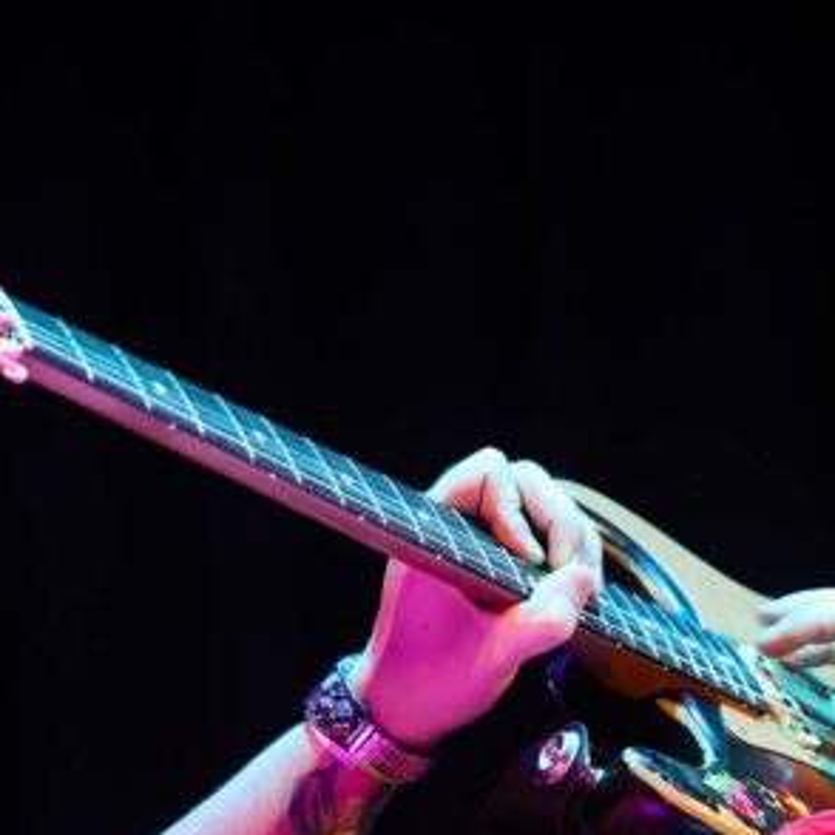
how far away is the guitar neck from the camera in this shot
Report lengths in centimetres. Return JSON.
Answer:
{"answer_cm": 102}
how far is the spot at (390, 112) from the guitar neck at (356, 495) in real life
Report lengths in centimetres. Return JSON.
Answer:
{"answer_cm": 58}
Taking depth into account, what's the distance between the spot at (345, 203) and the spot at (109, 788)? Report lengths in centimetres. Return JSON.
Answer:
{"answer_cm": 46}
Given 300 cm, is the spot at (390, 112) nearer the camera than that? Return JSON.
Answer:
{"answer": true}
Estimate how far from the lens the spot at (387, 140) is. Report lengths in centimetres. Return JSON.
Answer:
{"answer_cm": 151}
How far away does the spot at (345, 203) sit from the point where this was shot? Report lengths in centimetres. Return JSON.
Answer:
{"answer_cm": 150}
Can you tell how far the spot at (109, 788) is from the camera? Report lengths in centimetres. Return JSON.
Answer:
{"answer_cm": 144}
